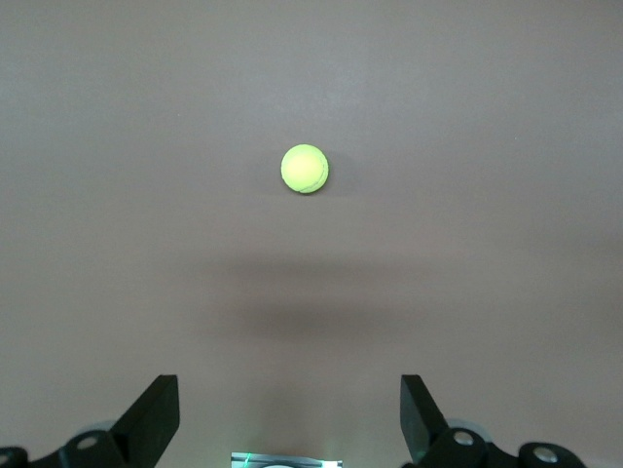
Distance from the fingertips to the tennis ball: 379 mm.
